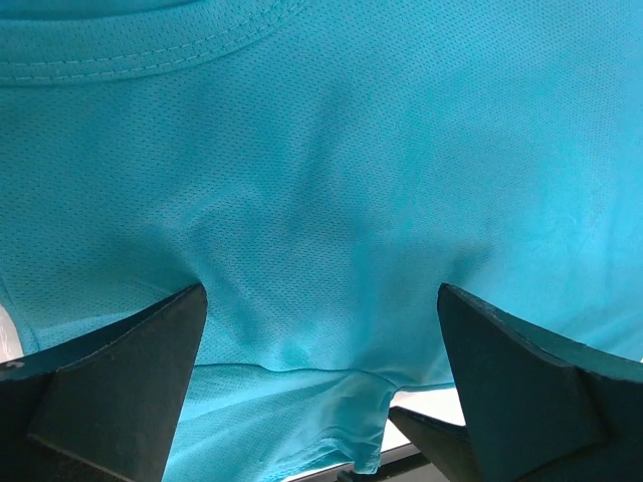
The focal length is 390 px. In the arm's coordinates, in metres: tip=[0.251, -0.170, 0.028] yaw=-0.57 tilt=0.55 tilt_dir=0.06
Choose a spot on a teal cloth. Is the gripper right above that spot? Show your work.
Teal cloth: pixel (322, 181)
Spot straight below the gripper: (302, 277)
Gap right in the picture ≈ 0.009 m
Gap up in the picture ≈ 0.039 m
Picture right, in the arm's axes = (cos(yaw), sin(yaw)) = (cos(-0.57), sin(-0.57)) = (0.842, -0.540)
Picture up, in the arm's axes = (-sin(yaw), cos(yaw)) = (0.540, 0.842)
Move = gap right * picture right + gap up * picture up = 0.009 * (0.842, -0.540) + 0.039 * (0.540, 0.842) = (0.029, 0.028) m
New position = tip + move = (0.251, -0.170) + (0.029, 0.028) = (0.280, -0.142) m
Distance to move = sqrt(0.029^2 + 0.028^2) = 0.040 m
Lined up (within 0.02 m)? 0.040 >= 0.02, so no
